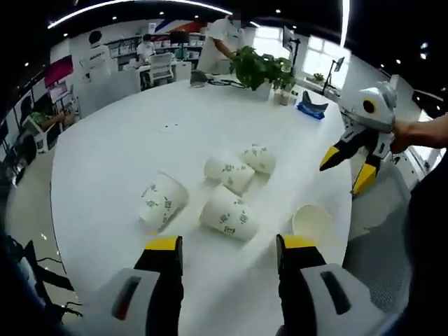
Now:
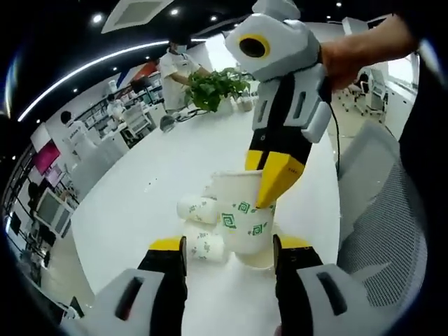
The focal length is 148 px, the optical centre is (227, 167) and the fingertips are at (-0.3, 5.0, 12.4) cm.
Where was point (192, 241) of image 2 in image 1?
[224, 206]
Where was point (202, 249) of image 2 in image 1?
[236, 219]
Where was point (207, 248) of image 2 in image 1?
[242, 219]
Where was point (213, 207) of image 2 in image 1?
[251, 175]
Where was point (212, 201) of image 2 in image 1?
[250, 169]
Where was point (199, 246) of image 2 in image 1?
[233, 214]
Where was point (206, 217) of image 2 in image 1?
[239, 182]
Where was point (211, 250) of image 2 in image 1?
[245, 223]
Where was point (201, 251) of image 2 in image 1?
[233, 221]
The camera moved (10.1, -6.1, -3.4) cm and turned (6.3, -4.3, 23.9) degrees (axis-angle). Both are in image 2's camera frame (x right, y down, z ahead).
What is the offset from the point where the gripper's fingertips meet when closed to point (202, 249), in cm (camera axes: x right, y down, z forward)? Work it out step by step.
In image 1: (236, 219)
Lens distortion: large, but it has little effect on this depth
Corrected for the turn = (236, 219) rotated by (-6.3, 4.3, -23.9) degrees = (273, 227)
Shift in x = 273 - 202 = 71 px
Pixels from centre = 273 - 227 = 46 px
Depth = (focal length * move right - pixels from centre * move ahead) / shift = (148 * 10.1 - 46 * (-3.4)) / 71 = (1494.8 - (-156.4)) / 71 = 1651.2 / 71 = 23.3 cm
Right of the camera ≈ -4.4 cm
Down from the camera ≈ 14.7 cm
From the fingertips = (right, down, depth) - fingertips = (-4.4, 14.7, 23.3) - (-0.3, 5.0, 12.4) = (-4.1, 9.7, 10.9) cm
Between the fingers? no
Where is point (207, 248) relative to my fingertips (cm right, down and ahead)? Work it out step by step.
In image 1: (242, 219)
Lens distortion: large, but it has little effect on this depth
Corrected for the turn = (242, 219) rotated by (-6.3, 4.3, -23.9) degrees = (278, 225)
Shift in x = 278 - 207 = 71 px
Pixels from centre = 278 - 227 = 51 px
Depth = (focal length * move right - pixels from centre * move ahead) / shift = (148 * 10.1 - 51 * (-3.4)) / 71 = (1494.8 - (-173.4)) / 71 = 1668.2 / 71 = 23.5 cm
Right of the camera ≈ -3.6 cm
Down from the camera ≈ 14.5 cm
From the fingertips = (right, down, depth) - fingertips = (-3.6, 14.5, 23.5) - (-0.3, 5.0, 12.4) = (-3.3, 9.5, 11.1) cm
Between the fingers? no
